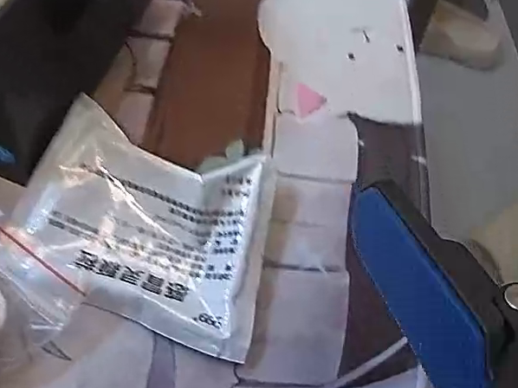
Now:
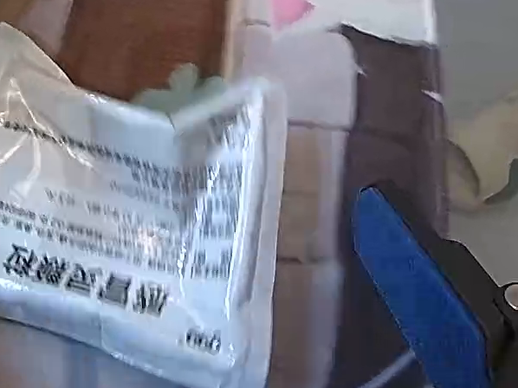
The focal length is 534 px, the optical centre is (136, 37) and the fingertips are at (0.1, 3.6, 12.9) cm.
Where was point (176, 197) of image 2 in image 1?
[199, 227]
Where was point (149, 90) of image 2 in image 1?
[209, 157]
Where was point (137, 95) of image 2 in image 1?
[202, 161]
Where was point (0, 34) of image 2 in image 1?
[80, 102]
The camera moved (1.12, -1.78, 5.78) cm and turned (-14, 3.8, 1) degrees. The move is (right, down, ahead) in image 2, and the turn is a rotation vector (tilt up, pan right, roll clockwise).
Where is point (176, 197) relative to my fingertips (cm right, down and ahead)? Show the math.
Same point in image 1: (199, 227)
Lens distortion: small
Without the rotation = (199, 227) rotated by (14, -3.8, -1) degrees = (163, 88)
Parallax in y = 88 - 197 = -109 px
Pixels from centre = 88 - 37 = 51 px
Depth = (focal length · move down - pixels from centre · move ahead) / parallax = (534 · (-1.78) - 51 · 5.78) / (-109) = (-950.52 - 294.78) / (-109) = -1245.3 / (-109) = 11.4 cm
Right of the camera ≈ 0.9 cm
Down from the camera ≈ 3.6 cm
From the fingertips = (right, down, depth) - fingertips = (0.9, 3.6, 11.4) - (0.1, 3.6, 12.9) = (0.8, 0.0, -1.5) cm
Between the fingers? yes
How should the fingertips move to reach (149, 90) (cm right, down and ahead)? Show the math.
Same point in image 1: (209, 157)
Lens distortion: small
Without the rotation = (209, 157) rotated by (14, -3.8, -1) degrees = (173, 23)
Parallax in y = 23 - 90 = -67 px
Pixels from centre = 23 - 37 = -14 px
Depth = (focal length · move down - pixels from centre · move ahead) / parallax = (534 · (-1.78) - (-14) · 5.78) / (-67) = (-950.52 - (-80.92)) / (-67) = -869.6 / (-67) = 13.0 cm
Right of the camera = (x - centre x) · depth / focal length = (149 - 136) · 13.0 / 534 = 0.3 cm
Down from the camera = (y - centre y) · depth / focal length = (90 - 37) · 13.0 / 534 = 1.3 cm
From the fingertips = (right, down, depth) - fingertips = (0.3, 1.3, 13.0) - (0.1, 3.6, 12.9) = (0.2, -2.3, 0.1) cm
Between the fingers? no
